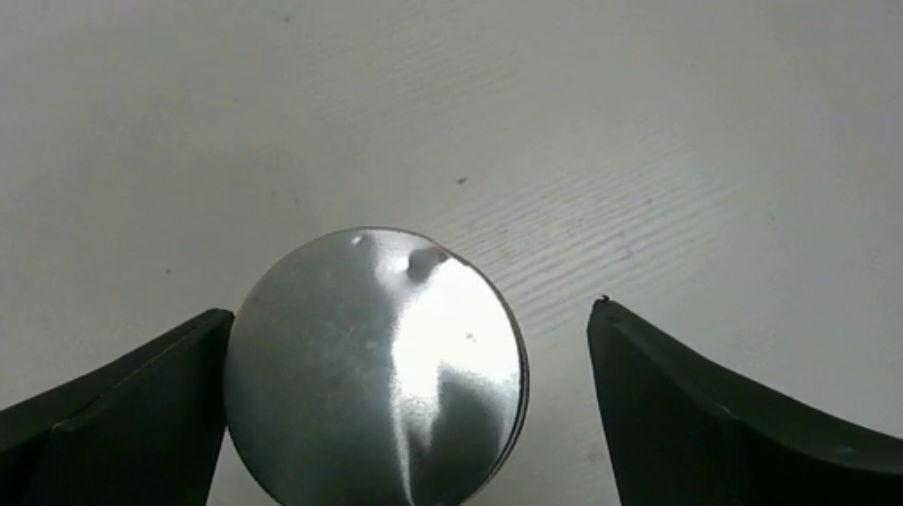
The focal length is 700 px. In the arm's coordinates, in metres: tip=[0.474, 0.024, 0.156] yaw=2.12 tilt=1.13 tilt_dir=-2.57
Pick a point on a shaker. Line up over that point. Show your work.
Shaker: pixel (376, 377)
Spot straight below the gripper: (411, 322)
Offset right in the picture ≈ -0.004 m
Offset up in the picture ≈ -0.013 m
Picture right, in the arm's axes = (cos(yaw), sin(yaw)) = (cos(2.12), sin(2.12)) = (-0.522, 0.853)
Picture up, in the arm's axes = (-sin(yaw), cos(yaw)) = (-0.853, -0.522)
Move = offset right * picture right + offset up * picture up = -0.004 * (-0.522, 0.853) + (-0.013) * (-0.853, -0.522) = (0.013, 0.003) m
Target = tip + move = (0.474, 0.024) + (0.013, 0.003) = (0.487, 0.027) m
Length of the move = sqrt(0.013^2 + 0.003^2) = 0.013 m
Lined up already (within 0.02 m)? 0.013 < 0.02, so yes
